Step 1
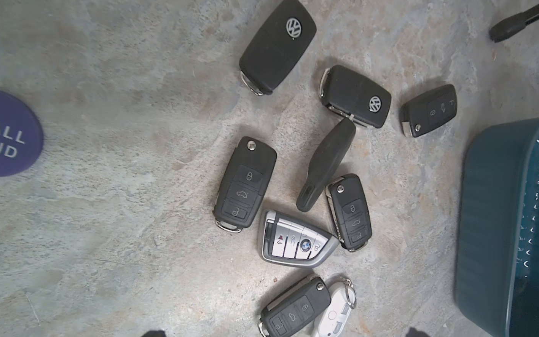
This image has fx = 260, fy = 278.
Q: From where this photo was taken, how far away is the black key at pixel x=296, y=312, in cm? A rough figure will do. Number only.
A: 21
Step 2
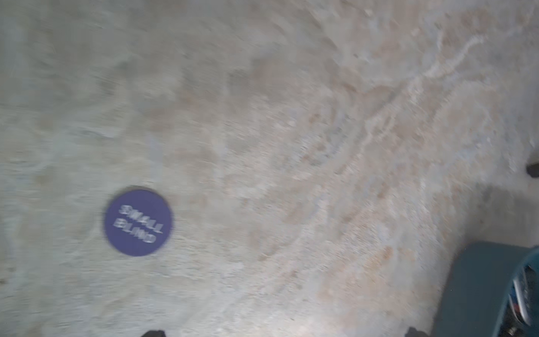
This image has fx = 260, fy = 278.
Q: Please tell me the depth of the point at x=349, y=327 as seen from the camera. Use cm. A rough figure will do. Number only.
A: 24
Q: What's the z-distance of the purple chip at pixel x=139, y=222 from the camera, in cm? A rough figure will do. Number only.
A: 19
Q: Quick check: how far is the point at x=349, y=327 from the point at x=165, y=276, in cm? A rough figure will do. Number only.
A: 18
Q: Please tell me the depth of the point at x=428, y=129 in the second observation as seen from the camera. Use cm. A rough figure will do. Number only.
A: 26
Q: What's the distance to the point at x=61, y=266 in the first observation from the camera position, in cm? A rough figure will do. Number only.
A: 17
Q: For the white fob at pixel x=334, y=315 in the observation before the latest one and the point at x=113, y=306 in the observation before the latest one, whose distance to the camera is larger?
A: white fob at pixel x=334, y=315 in the observation before the latest one
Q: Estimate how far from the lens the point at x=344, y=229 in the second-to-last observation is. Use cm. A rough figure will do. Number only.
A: 22
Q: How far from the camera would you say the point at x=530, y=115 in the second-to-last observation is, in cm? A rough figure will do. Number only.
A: 30
